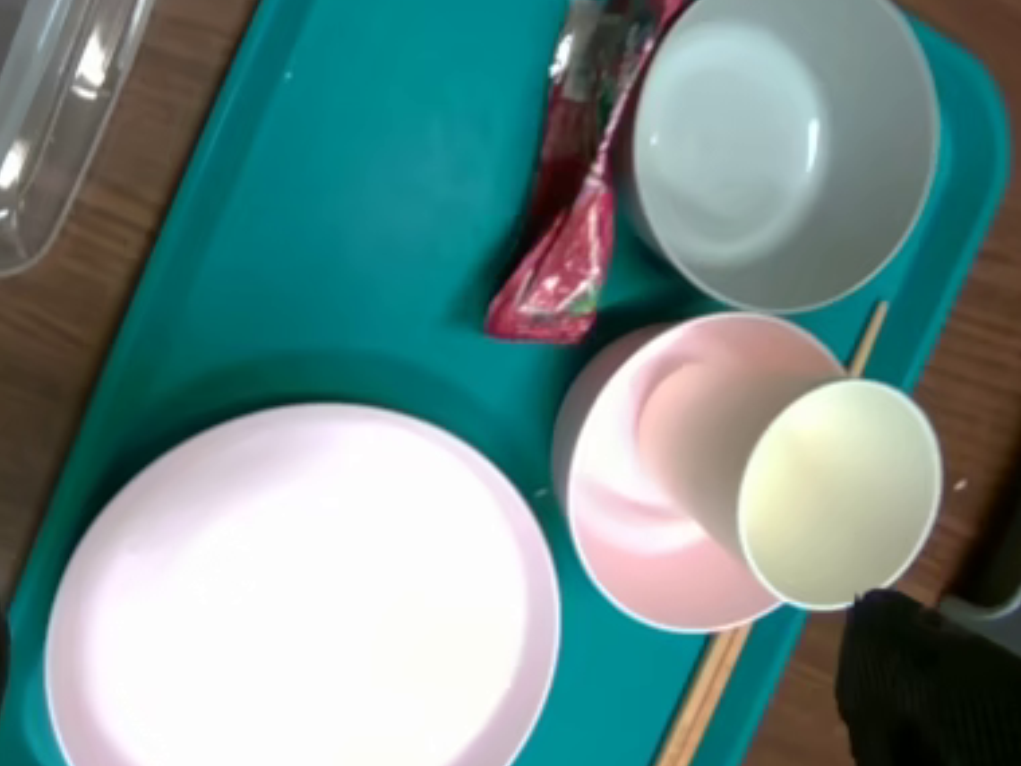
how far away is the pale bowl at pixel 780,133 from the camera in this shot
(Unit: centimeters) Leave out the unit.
34.8
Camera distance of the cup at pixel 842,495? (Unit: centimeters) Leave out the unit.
27.8
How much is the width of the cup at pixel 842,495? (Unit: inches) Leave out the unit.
3.5
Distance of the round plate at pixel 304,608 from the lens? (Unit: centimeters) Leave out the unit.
33.1
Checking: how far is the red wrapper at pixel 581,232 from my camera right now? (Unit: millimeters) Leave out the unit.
307
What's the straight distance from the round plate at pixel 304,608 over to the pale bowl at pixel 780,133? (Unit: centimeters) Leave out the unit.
26.3
